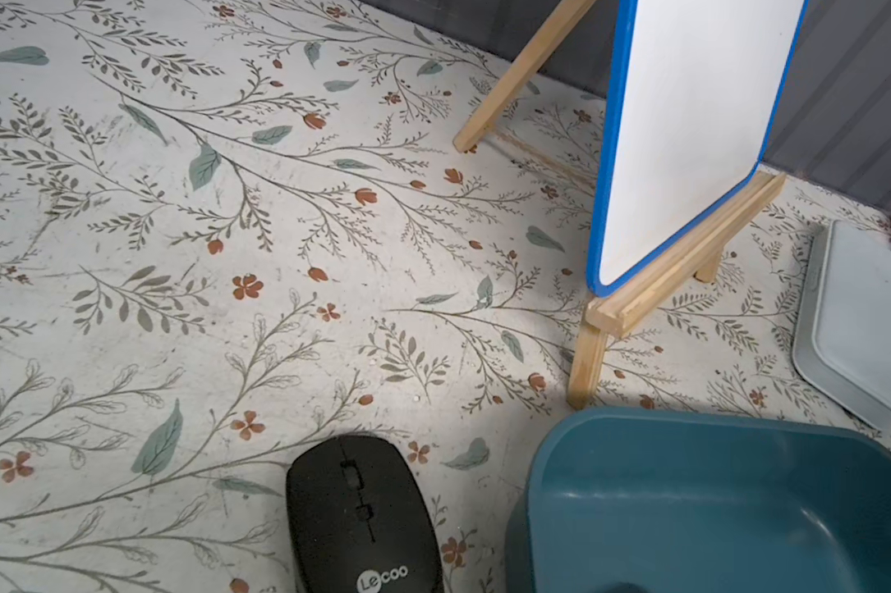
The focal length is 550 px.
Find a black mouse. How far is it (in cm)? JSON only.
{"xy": [369, 566], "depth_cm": 22.1}
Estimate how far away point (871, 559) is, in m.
0.314
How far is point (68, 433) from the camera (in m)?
0.239
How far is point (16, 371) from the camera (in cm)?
24.5
